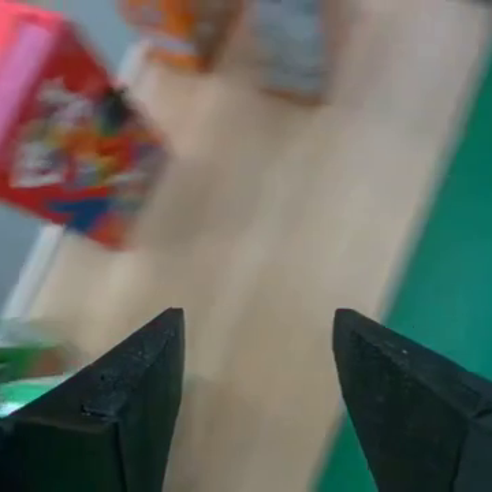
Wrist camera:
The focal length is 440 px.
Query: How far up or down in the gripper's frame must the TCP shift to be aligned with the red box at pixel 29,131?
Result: 4.1 cm up.
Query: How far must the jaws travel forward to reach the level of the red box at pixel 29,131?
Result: 7.5 cm.
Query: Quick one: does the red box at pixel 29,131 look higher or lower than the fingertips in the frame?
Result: Higher.
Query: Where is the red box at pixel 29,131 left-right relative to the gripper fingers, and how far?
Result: 8.2 cm to the left.
